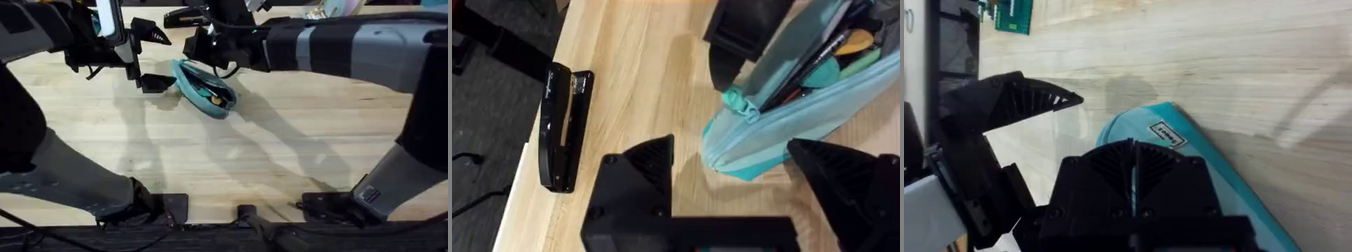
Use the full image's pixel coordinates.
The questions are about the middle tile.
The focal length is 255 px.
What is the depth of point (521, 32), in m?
2.04
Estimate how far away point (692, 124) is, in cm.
31.7
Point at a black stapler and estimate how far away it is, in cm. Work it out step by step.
Position in the image: (563, 126)
Endpoints: (550, 191), (571, 71)
Span in the image = √((571 − 550)² + (191 − 71)²) = 122 px
Actual span ≈ 16.8 cm
Depth = focal length × actual span / span in the image = 255 × 16.8 / 122 = 35.1 cm
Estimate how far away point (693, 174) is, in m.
0.30
